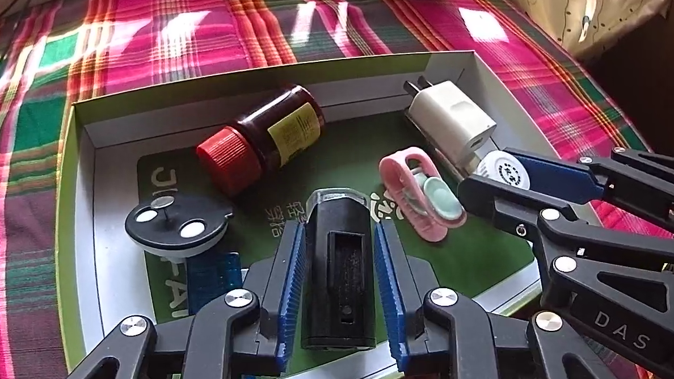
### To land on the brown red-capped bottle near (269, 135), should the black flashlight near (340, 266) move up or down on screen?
up

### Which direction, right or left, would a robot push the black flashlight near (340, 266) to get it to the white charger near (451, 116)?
right

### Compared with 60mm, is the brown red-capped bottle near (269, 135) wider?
no

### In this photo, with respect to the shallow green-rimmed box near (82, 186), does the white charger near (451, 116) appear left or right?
right

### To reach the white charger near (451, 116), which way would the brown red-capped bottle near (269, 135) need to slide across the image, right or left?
right

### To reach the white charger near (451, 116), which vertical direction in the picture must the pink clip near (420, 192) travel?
up

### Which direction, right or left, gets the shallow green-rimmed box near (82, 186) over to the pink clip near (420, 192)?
right

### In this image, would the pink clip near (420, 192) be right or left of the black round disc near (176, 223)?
right

